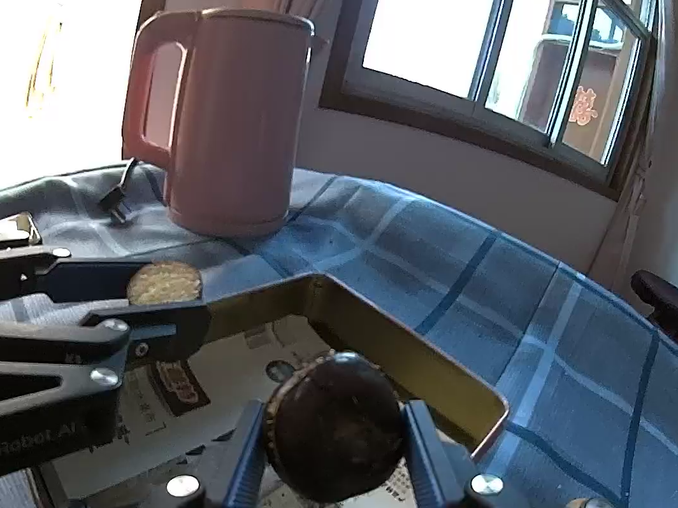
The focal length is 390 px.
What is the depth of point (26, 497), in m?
0.117
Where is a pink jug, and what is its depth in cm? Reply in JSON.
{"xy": [229, 162], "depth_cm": 34.4}
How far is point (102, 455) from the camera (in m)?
0.152
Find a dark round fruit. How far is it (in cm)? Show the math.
Position in the image: (335, 429)
Edge pixels: (268, 458), (398, 400)
Apparent size = √((398 - 268)² + (458 - 400)²) = 142 px
Physical size ≈ 3.9 cm
Depth = focal length × physical size / apparent size = 390 × 3.9 / 142 = 10.7 cm
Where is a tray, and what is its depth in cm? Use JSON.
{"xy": [469, 412], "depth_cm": 19.9}
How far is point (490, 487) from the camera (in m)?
0.073
